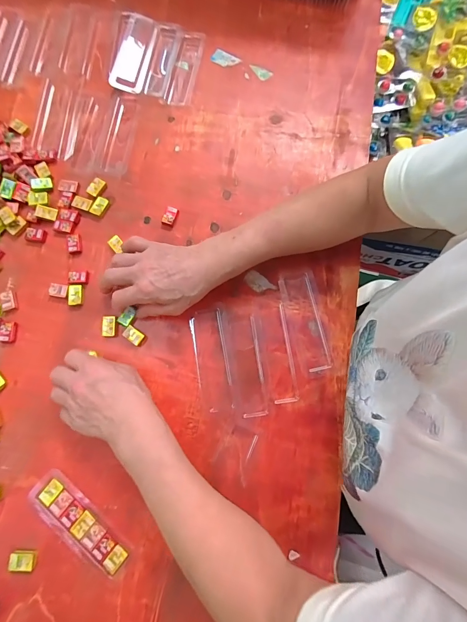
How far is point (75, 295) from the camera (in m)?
0.400
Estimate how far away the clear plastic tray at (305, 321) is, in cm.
39.3
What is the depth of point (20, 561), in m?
0.338
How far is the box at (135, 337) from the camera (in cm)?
39.2
